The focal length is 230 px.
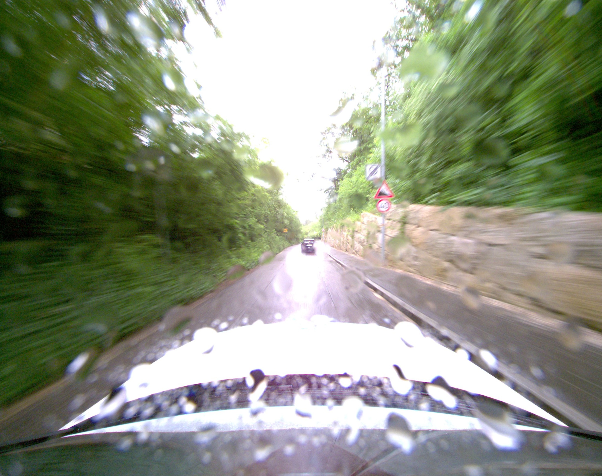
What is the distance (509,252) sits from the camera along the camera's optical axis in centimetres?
407

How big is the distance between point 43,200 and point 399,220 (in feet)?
31.5

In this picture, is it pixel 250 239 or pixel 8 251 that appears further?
pixel 250 239

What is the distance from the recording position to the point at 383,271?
9008 mm

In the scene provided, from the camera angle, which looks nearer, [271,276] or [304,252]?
[271,276]

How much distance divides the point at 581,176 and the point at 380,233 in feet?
24.9

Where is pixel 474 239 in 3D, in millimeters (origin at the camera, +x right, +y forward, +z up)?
(3720, 4938, -56)

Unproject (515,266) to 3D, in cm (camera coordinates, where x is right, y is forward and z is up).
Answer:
(366, 393, -51)

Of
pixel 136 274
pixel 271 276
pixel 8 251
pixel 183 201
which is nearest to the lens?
pixel 8 251

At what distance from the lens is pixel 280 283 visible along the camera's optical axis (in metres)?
7.65

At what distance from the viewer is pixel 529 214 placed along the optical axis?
12.3 feet

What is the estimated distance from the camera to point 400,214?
29.0ft

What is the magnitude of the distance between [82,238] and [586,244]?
311 inches

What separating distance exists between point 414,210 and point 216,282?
23.7ft

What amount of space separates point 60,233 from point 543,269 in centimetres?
776

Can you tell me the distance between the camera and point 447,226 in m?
5.91

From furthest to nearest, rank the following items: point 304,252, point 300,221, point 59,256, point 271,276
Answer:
point 300,221 > point 304,252 > point 271,276 > point 59,256

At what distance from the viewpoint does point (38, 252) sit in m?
3.26

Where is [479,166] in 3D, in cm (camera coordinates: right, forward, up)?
(471, 610, 186)

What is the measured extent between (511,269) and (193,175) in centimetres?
831

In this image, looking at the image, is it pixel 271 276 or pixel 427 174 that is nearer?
pixel 427 174

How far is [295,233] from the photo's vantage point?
56.3 metres

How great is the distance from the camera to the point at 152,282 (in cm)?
445
